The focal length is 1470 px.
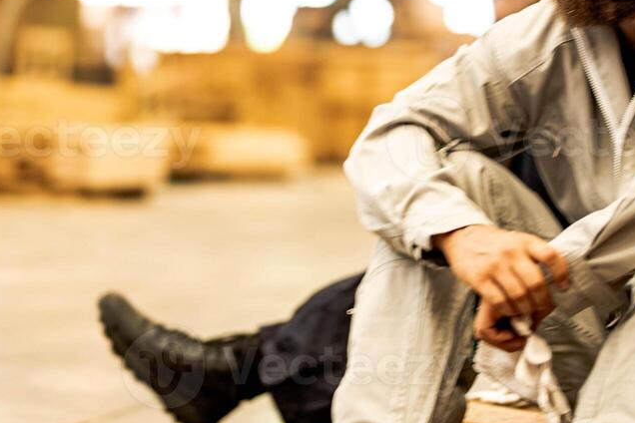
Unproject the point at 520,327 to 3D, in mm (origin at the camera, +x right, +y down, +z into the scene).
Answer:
(311, 178, 2280)

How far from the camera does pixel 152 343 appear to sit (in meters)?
3.42

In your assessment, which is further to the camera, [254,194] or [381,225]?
[254,194]

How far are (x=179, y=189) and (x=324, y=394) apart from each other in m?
10.9

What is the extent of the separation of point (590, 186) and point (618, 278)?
340 millimetres

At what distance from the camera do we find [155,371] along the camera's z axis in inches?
134

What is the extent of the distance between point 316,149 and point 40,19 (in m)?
5.01

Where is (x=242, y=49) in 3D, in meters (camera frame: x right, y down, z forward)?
(-0.90, -1.94, 17.48)

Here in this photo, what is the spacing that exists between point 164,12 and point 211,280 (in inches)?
921

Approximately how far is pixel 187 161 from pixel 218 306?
920 cm

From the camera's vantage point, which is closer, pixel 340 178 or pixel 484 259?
pixel 484 259

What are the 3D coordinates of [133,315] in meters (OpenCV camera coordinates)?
(-0.44, 0.25, 3.51)

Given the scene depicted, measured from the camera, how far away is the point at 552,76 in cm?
260

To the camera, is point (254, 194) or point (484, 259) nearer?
point (484, 259)

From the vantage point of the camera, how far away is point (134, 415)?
380cm

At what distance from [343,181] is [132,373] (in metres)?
12.9

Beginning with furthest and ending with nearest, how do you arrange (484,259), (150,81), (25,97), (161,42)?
(161,42) > (150,81) > (25,97) > (484,259)

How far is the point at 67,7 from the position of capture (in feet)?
50.8

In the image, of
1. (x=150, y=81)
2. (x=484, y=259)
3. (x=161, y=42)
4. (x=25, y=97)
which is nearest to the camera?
(x=484, y=259)

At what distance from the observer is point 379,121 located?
2.55m

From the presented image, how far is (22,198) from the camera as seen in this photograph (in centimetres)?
1180

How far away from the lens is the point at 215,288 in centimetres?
650

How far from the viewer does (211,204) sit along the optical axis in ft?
39.7
